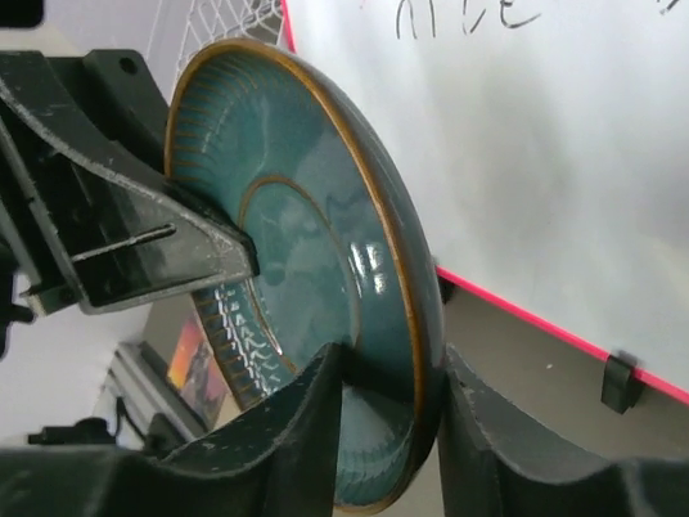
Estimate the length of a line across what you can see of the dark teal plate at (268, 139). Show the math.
Real size ≈ 12.8 cm
Opposite edges: (233, 40), (387, 504)
Size in the image = √((387 − 233)² + (504 − 40)²) = 489 px
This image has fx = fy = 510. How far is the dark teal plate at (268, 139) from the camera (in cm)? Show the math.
Distance from the camera = focal length × real size / size in the image = 510 × 12.8 / 489 = 13.3 cm
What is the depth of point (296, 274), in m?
0.16
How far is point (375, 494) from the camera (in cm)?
13.7
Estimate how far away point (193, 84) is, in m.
0.15
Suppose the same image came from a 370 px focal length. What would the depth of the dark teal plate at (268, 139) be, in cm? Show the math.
Distance from the camera = focal length × real size / size in the image = 370 × 12.8 / 489 = 9.7 cm
